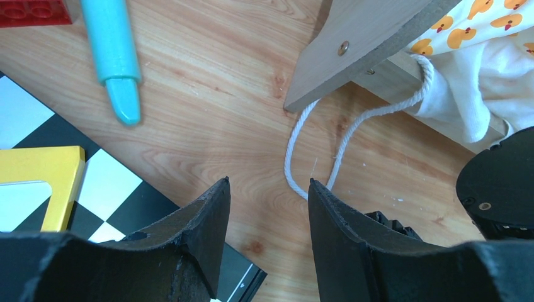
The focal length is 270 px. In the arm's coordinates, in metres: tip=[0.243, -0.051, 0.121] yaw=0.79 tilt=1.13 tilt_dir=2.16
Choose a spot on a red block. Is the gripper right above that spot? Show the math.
Red block: at (28, 12)
Where the gripper would land: (221, 194)
Error right in the picture ≈ -0.156 m
Error up in the picture ≈ 0.129 m
Picture right, in the arm's axes = (cos(yaw), sin(yaw)) = (cos(0.79), sin(0.79)) = (0.704, 0.710)
Picture up, in the arm's axes = (-sin(yaw), cos(yaw)) = (-0.710, 0.704)
Move = error right × picture right + error up × picture up = -0.156 × (0.704, 0.710) + 0.129 × (-0.710, 0.704) = (-0.201, -0.020) m
Target = tip + move = (0.243, -0.051) + (-0.201, -0.020) = (0.042, -0.071) m
Distance to move = √((-0.201)² + (-0.020)²) = 0.202 m
Lined up (within 0.02 m)? 0.202 ≥ 0.02, so no
